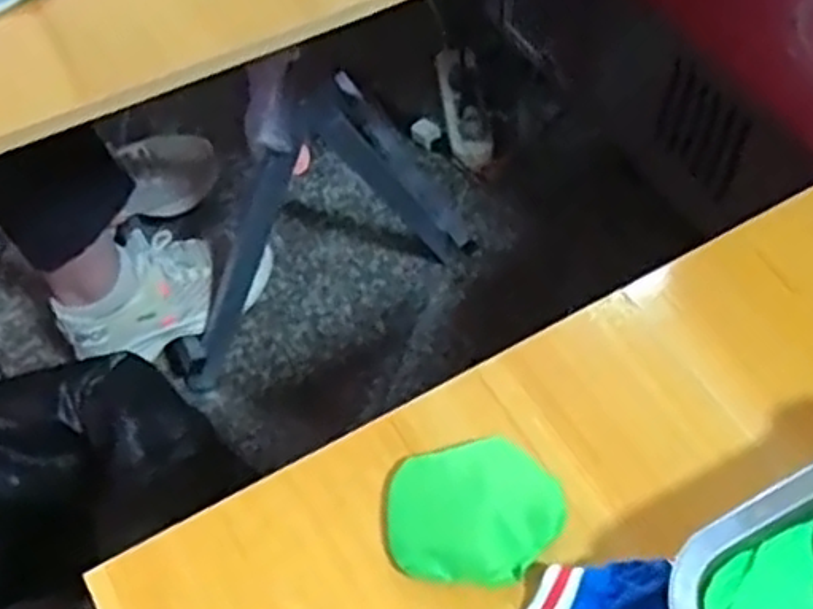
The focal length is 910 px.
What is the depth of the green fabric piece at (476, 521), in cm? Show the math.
Edges: (383, 512), (568, 512)
Actual span ≈ 8.0 cm
Apparent span = 568 − 383 = 185 px
Depth = focal length × actual span / apparent span = 910 × 8.0 / 185 = 39.4 cm
